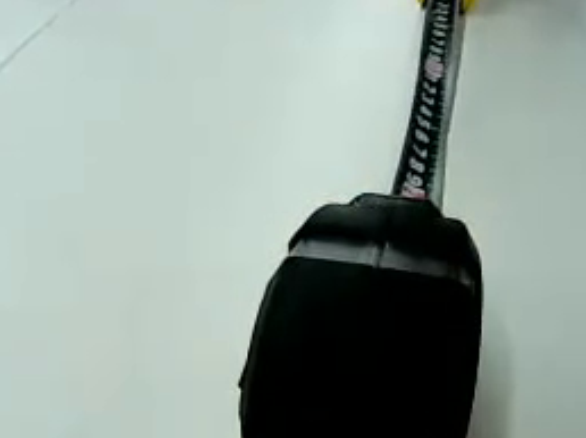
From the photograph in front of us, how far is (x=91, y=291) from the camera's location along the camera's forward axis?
0.198 meters

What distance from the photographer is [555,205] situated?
0.194 m

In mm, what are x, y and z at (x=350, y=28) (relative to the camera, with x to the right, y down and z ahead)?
(37, -132, 314)

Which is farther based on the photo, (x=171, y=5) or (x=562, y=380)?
(x=171, y=5)

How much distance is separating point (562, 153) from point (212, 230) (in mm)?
175

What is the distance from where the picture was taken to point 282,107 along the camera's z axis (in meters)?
0.261

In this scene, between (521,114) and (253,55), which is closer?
(521,114)

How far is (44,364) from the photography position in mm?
178

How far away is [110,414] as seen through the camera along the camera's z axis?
0.528 feet

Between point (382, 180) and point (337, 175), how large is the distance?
2.1 centimetres

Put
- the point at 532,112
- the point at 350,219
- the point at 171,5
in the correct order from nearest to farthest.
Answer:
the point at 350,219, the point at 532,112, the point at 171,5

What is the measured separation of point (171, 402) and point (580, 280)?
6.50 inches

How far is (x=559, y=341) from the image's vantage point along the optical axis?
0.153m

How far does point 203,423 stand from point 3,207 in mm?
182

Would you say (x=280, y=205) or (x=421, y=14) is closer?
(x=280, y=205)

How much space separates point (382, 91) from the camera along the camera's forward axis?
0.853 ft

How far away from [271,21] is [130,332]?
0.813 ft

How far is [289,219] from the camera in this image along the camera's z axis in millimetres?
209

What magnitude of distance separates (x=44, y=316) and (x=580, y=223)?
9.54 inches

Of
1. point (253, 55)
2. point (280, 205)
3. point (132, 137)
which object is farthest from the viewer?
point (253, 55)

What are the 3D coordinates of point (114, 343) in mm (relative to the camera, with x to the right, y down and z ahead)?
(-73, 49, 180)

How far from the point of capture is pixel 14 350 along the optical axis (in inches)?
7.23

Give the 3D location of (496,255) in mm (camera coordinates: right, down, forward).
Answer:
(82, 14, 182)
